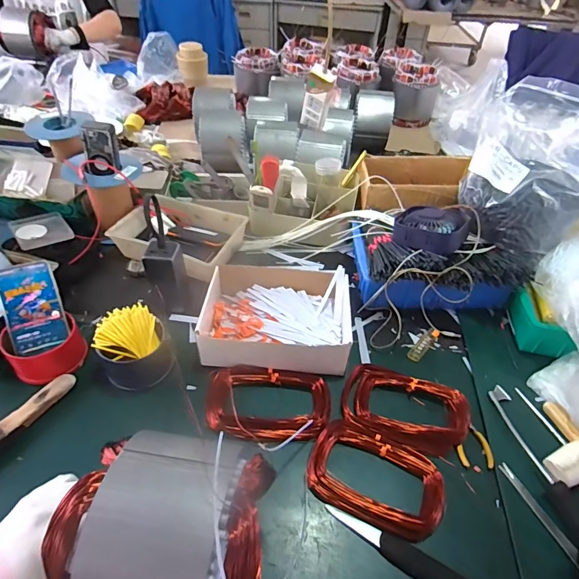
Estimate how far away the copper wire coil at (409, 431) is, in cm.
59.1
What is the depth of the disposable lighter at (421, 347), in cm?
69.1
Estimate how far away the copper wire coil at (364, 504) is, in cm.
52.4
